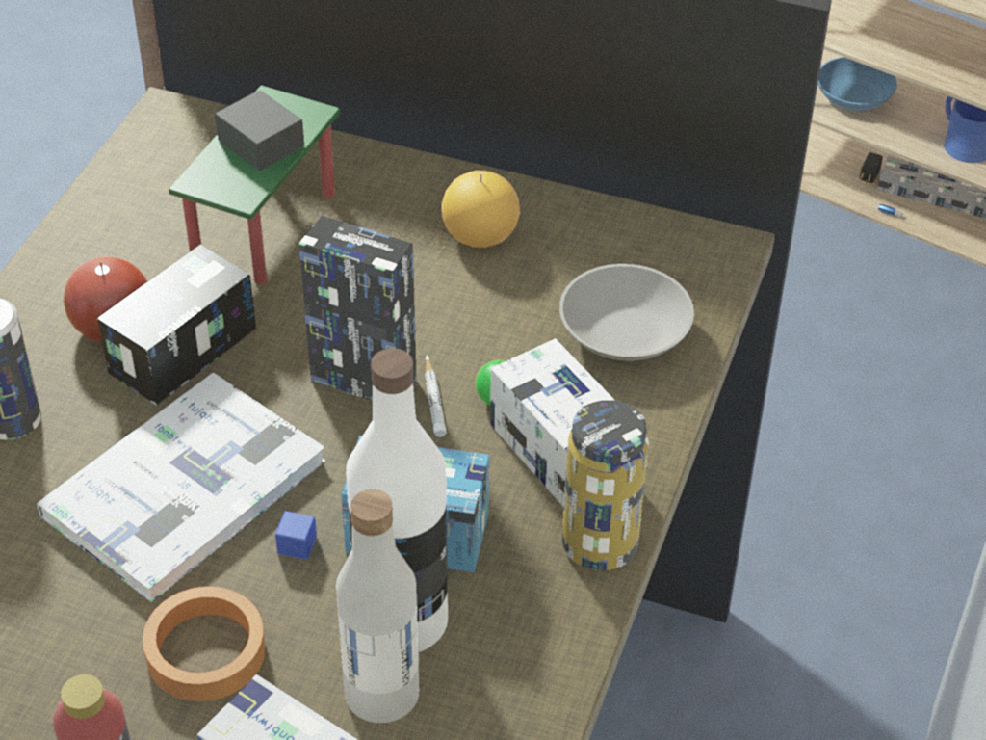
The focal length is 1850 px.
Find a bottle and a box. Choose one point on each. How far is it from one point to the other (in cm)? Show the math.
Bottle: at (377, 616), depth ≈ 136.8 cm
Box: at (355, 302), depth ≈ 162.9 cm
Difference across the image ≈ 24.5 cm
Depth difference = 162.9 − 136.8 = 26.1 cm
Distance = √(difference across the image² + depth difference²) = √(24.5² + 26.1²) = 35.8 cm
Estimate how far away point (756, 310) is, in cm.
203.2
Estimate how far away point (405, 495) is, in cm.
137.7
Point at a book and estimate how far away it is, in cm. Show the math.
Location: (181, 486)
Edge pixels: (90, 555), (269, 410)
Apparent span = √((269 − 90)² + (555 − 410)²) = 230 px
True span ≈ 21.1 cm
Distance = focal length × true span ÷ apparent span = 1850 × 21.1 ÷ 230 = 169.7 cm
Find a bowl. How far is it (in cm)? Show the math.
Location: (626, 311)
Edge pixels: (560, 312), (692, 312)
Apparent span = 692 − 560 = 132 px
True span ≈ 12.6 cm
Distance = focal length × true span ÷ apparent span = 1850 × 12.6 ÷ 132 = 176.6 cm
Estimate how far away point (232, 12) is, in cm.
199.7
